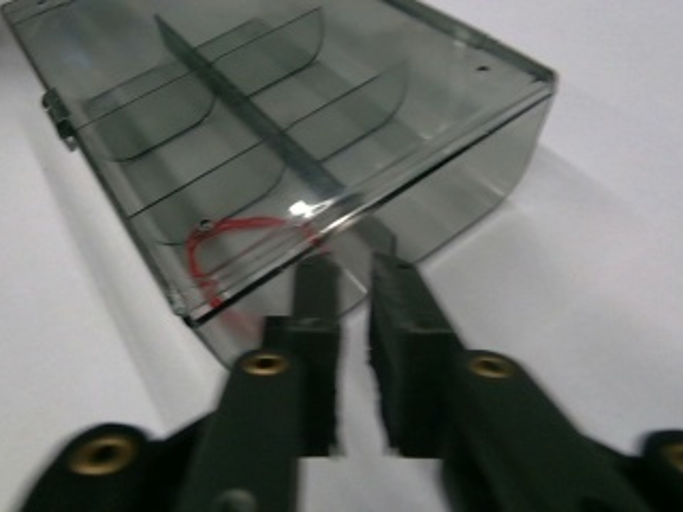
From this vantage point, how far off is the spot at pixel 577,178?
Roughly 17.7 cm

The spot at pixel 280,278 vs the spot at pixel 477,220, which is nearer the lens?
The spot at pixel 280,278

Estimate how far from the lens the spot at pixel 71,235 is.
Roughly 18.1 cm

